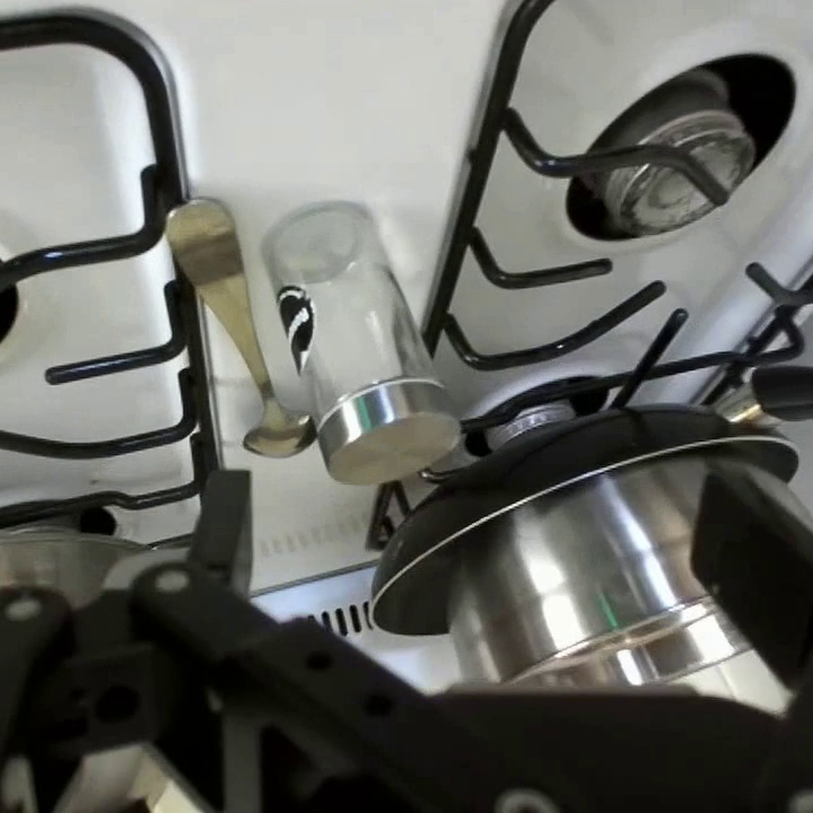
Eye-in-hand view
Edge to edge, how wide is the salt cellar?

approx. 4.4cm

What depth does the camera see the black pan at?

approx. 40.6cm

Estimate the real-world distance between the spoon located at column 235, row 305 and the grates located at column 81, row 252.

approx. 8.2cm

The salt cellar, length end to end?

approx. 10.1cm

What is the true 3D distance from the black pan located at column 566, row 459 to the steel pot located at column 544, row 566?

approx. 5.7cm

